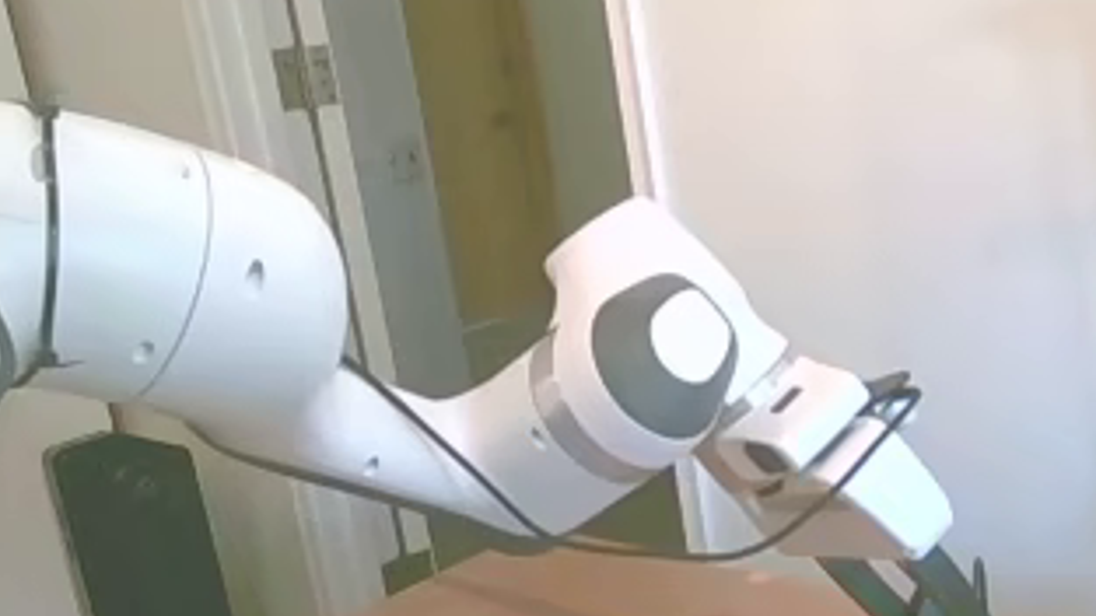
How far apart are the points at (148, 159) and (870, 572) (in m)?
0.521
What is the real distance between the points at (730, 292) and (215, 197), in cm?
32.7
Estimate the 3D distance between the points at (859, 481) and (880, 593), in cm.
17.0
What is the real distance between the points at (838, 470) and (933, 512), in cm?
5.7
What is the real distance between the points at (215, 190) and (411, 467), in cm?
21.5
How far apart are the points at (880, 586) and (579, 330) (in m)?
0.298
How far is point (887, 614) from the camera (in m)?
0.887
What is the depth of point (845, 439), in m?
0.755
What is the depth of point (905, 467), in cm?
74.9
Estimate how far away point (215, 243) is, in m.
0.525
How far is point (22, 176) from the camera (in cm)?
48.2
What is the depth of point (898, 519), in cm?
74.2
